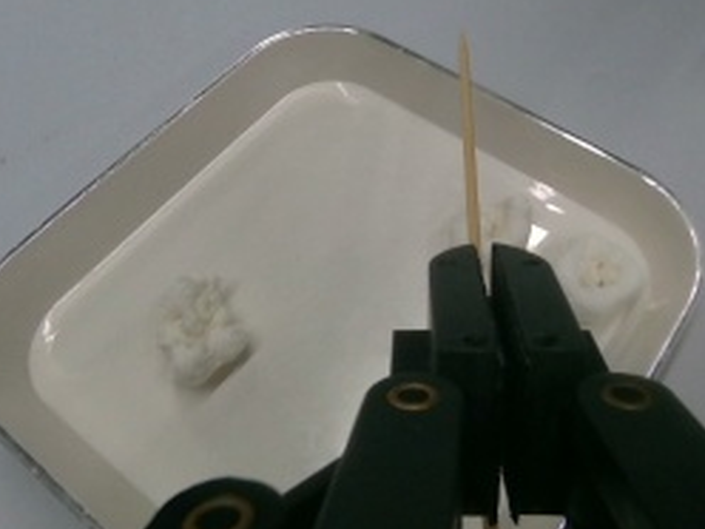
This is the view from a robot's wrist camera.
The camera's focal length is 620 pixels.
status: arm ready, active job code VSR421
What's the depth of point column 1, row 365 in this frame? Round it. Write numbers in words.
Answer: seventeen centimetres
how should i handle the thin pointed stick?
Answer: gently, so it doesn't snap
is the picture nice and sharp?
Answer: no, it's a bit soft and grainy.
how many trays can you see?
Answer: there's just one tray.
Less than 25 centimetres from the camera: is that where point column 581, row 257 is?
Answer: yes
distance from camera to the tray @ column 1, row 291? Round it. Write numbers in words.
Answer: seventeen centimetres
What's the z-distance of point column 245, row 322 from the camera? Round it. Write numbers in words.
Answer: seventeen centimetres
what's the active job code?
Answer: the active job code is VSR421.
